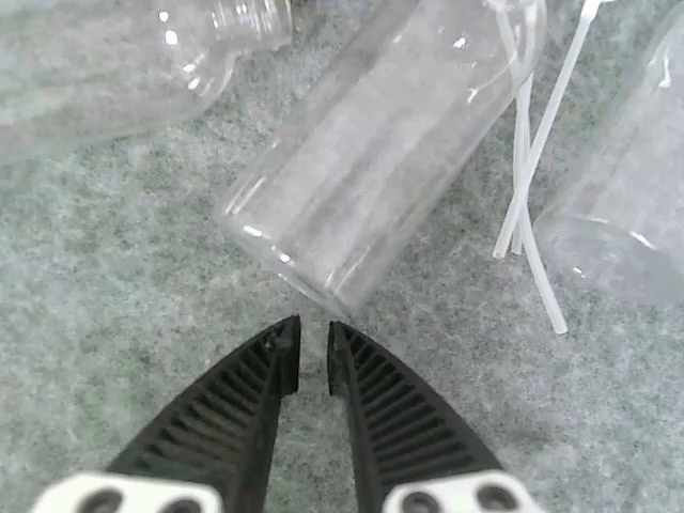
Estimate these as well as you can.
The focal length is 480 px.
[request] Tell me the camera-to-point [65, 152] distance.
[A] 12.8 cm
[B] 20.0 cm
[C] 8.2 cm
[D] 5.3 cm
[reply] A
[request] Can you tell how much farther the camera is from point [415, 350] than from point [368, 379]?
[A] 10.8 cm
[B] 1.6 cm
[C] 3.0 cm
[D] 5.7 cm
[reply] C
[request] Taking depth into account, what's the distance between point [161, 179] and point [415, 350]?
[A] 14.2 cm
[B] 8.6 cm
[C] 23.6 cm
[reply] B
